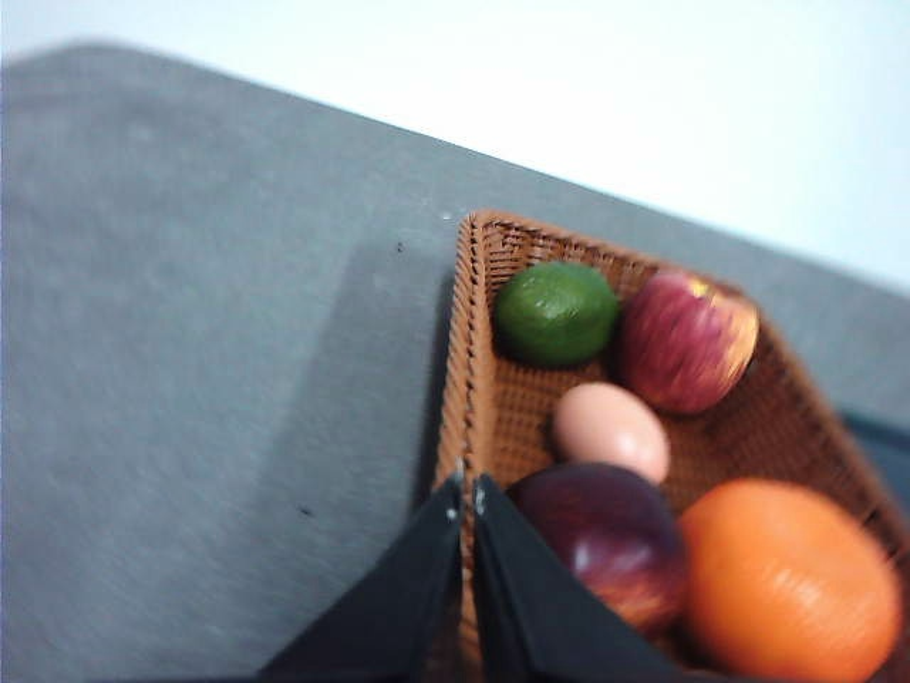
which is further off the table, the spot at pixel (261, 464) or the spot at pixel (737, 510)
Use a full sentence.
Of the spot at pixel (261, 464) and the spot at pixel (737, 510), the spot at pixel (737, 510) is higher.
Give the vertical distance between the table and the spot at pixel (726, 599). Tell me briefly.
The spot at pixel (726, 599) is 1.9in above the table.
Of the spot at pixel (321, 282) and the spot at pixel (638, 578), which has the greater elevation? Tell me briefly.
The one that's higher is the spot at pixel (638, 578).
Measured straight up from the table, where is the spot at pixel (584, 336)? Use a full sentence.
Measured up from the table, the spot at pixel (584, 336) is at 1.7in.
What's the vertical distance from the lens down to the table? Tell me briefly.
The lens's height over the table is 8.1in.
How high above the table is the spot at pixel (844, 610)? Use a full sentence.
Relative to the table, the height of the spot at pixel (844, 610) is 2.5in.
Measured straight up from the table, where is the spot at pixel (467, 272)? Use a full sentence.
Measured up from the table, the spot at pixel (467, 272) is at 2.5in.
